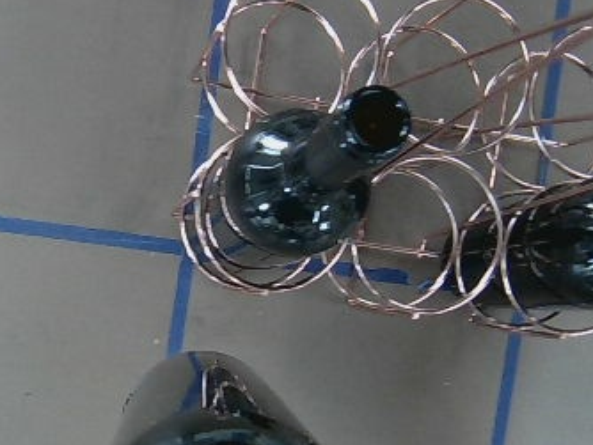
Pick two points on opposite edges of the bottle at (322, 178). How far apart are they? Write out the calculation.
Actual span ≈ 6.2 cm
Opposite edges: (302, 111), (341, 238)
Apparent span = √((341 - 302)² + (238 - 111)²) = 133 px
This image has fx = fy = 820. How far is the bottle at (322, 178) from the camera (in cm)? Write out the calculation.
Distance from the camera = focal length · actual span / apparent span = 820 · 6.2 / 133 = 38.2 cm
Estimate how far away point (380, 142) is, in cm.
29.5
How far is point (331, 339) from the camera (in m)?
0.56
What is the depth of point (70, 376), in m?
0.54
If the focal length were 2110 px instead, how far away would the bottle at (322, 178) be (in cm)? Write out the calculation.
Distance from the camera = focal length · actual span / apparent span = 2110 · 6.2 / 133 = 98.4 cm
